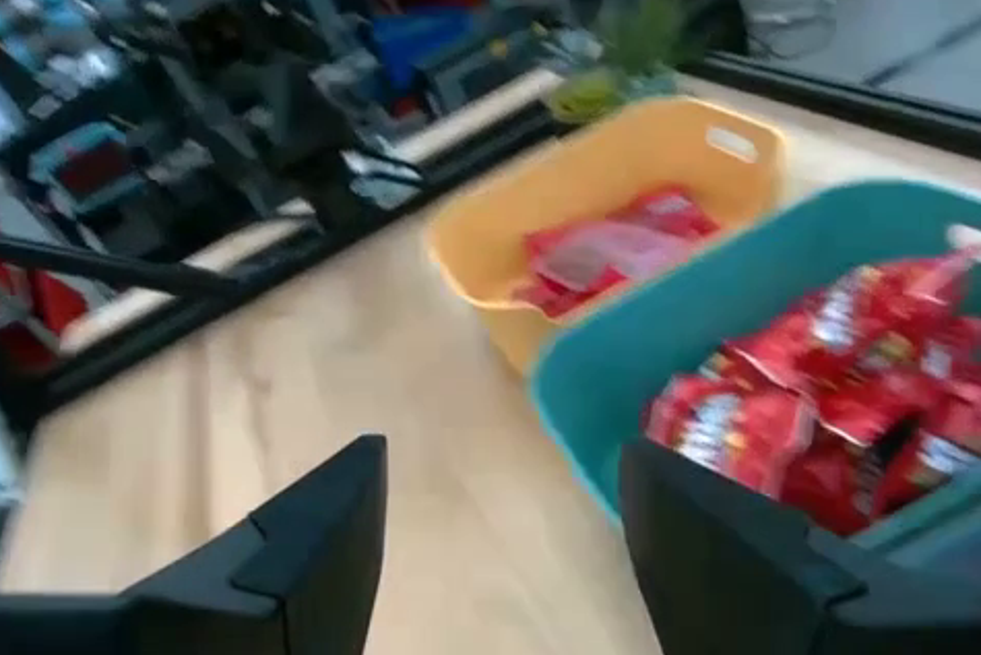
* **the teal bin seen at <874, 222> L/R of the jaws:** right
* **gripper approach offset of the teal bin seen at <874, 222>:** 22.6 centimetres
